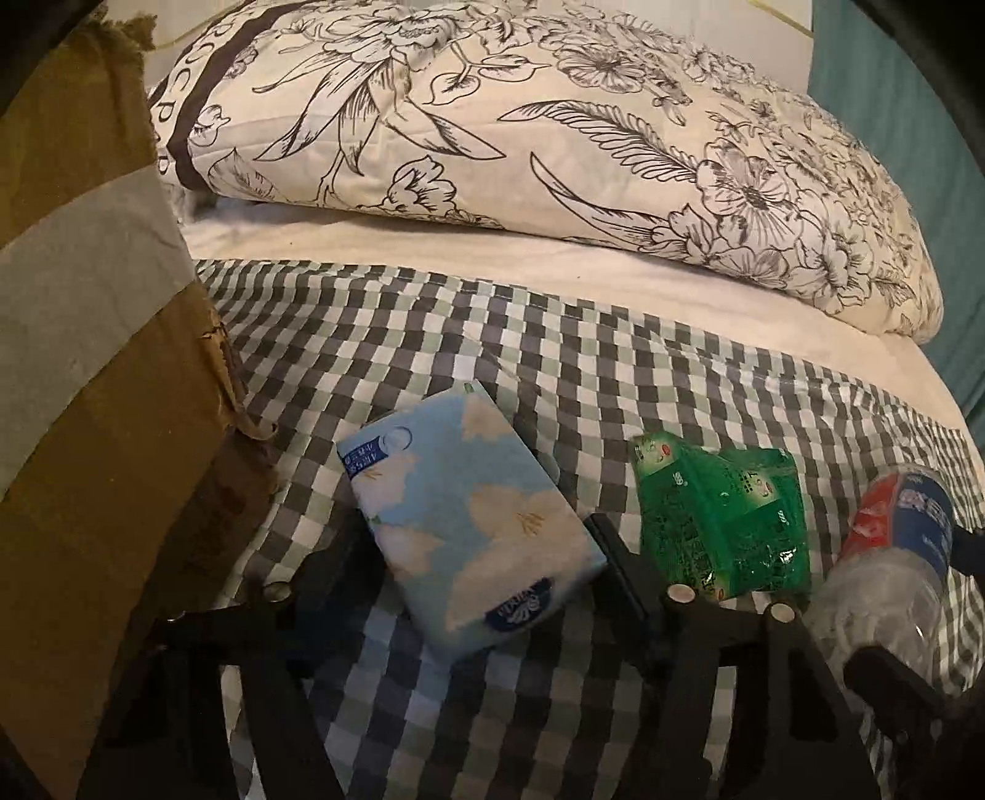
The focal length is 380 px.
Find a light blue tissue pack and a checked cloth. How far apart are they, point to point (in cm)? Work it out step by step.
Light blue tissue pack: pixel (484, 545), depth ≈ 9.3 cm
Checked cloth: pixel (538, 717), depth ≈ 8.0 cm
Difference in the image plane ≈ 5.2 cm
Depth difference = 9.3 − 8.0 = 1.3 cm
Distance = √(difference in the image plane² + depth difference²) = √(5.2² + 1.3²) = 5.4 cm
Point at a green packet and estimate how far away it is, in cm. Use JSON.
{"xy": [723, 517], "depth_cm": 10.2}
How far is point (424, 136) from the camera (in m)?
0.19
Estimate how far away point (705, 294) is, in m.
0.22
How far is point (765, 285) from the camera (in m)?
0.23
